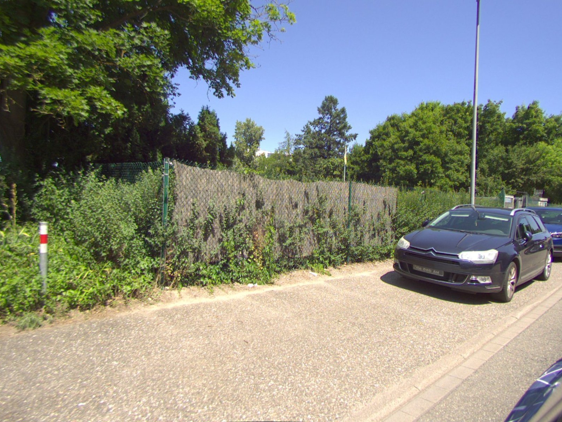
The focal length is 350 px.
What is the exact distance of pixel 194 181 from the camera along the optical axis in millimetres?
5169

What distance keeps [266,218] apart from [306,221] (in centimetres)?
99

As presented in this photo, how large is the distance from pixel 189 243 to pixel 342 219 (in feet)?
11.7

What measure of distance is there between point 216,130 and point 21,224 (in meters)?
4.28

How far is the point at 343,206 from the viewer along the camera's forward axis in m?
7.56

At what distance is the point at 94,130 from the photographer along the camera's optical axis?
7890mm

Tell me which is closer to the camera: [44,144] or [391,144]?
[44,144]

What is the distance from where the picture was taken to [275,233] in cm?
620

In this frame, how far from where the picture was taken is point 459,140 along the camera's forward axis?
134ft

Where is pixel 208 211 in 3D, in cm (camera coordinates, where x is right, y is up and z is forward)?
(-111, 0, 527)

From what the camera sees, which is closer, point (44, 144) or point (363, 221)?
point (363, 221)

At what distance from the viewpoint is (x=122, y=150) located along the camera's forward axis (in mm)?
7869

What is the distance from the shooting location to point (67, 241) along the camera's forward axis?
485 cm

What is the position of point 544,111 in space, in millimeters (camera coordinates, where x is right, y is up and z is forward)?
(32256, 11681, 43889)

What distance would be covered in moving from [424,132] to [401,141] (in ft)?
9.16

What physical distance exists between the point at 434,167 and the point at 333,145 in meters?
24.2

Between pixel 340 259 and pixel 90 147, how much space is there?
5.77 metres

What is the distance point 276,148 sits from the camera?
75.7m

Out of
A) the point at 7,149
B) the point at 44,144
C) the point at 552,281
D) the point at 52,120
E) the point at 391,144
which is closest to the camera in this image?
the point at 7,149

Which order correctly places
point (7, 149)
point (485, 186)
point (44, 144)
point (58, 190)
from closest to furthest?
1. point (58, 190)
2. point (7, 149)
3. point (44, 144)
4. point (485, 186)

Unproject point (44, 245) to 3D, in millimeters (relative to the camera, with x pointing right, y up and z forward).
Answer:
(-2950, -413, 4239)

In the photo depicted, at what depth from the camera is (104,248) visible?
4.42 m

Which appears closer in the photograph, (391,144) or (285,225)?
(285,225)
